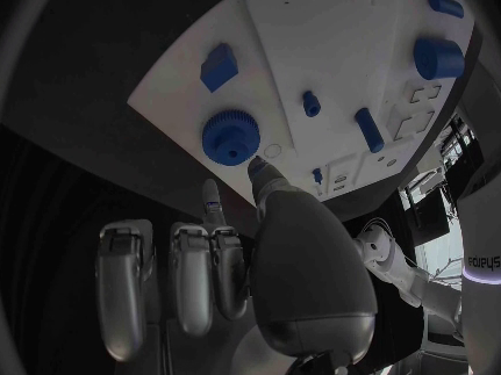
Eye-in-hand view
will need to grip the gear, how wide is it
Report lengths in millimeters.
57 mm
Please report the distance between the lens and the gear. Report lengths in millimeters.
139 mm
